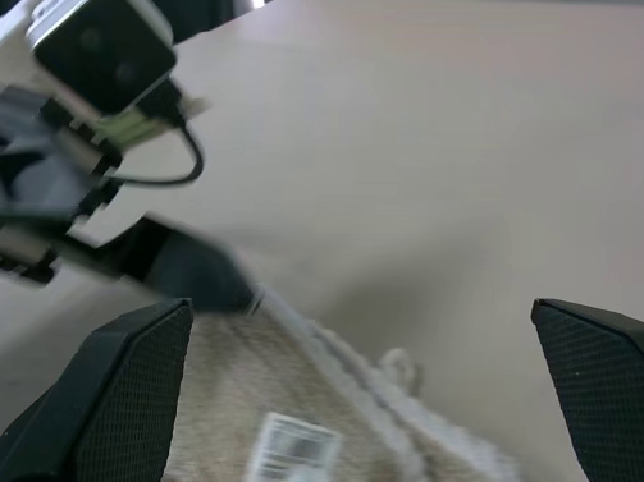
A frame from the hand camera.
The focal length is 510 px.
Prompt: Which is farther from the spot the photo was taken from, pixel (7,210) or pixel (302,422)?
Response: pixel (302,422)

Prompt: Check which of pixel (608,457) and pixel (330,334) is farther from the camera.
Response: pixel (330,334)

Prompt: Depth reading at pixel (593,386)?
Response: 8.2 centimetres

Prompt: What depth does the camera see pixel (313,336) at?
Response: 24.4 centimetres

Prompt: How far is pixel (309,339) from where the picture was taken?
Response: 24.4 centimetres

